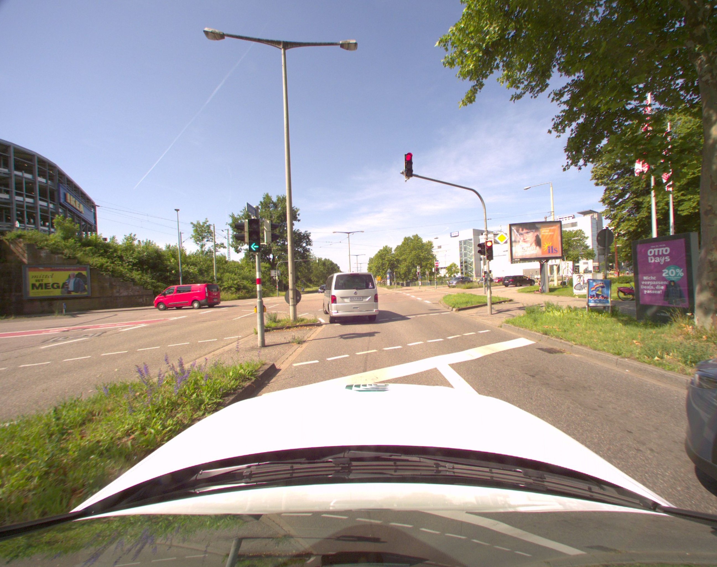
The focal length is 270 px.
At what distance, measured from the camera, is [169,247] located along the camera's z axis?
36.5 m

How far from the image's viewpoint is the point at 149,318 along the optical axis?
51.8 ft

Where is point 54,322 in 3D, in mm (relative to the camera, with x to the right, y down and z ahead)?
(-18197, 2381, 15809)

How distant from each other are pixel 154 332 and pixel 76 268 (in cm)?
2250

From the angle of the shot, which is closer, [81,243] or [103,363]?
[103,363]

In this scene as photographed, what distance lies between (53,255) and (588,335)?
122 ft

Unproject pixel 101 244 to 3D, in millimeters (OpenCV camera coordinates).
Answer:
(-27617, -3925, 28326)

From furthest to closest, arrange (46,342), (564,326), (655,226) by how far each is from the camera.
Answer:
1. (655,226)
2. (46,342)
3. (564,326)

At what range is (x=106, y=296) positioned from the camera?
25529 mm

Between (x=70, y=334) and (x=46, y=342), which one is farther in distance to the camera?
(x=70, y=334)

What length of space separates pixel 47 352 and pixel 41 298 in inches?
942

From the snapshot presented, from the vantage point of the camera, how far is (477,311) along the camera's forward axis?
12.5 metres

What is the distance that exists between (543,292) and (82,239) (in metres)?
43.2

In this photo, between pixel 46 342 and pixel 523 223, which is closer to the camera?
pixel 46 342

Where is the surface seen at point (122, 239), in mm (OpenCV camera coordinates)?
(-28372, -4966, 31545)

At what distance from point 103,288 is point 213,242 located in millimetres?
12494

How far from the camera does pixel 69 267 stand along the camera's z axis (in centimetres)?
2395

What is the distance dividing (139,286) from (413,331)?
30.6m

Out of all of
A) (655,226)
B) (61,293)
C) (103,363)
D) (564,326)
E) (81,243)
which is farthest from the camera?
(655,226)

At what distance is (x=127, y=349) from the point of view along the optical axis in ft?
24.7

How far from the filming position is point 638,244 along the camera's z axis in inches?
306

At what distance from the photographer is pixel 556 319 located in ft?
26.2

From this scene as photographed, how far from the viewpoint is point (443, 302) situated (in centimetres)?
1646
